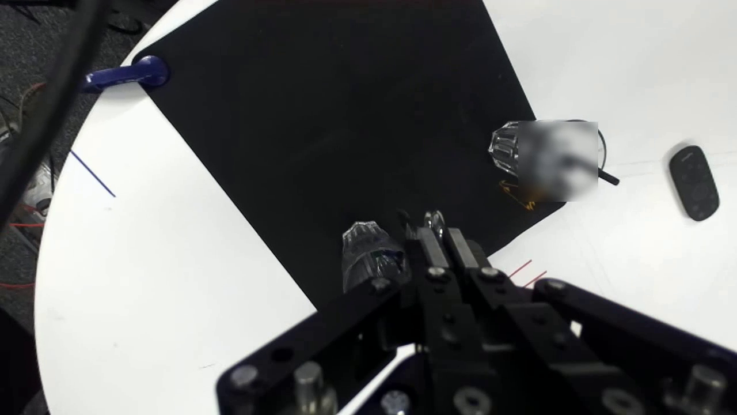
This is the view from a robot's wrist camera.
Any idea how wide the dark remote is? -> 0.052 m
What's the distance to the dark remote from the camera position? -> 0.585 m
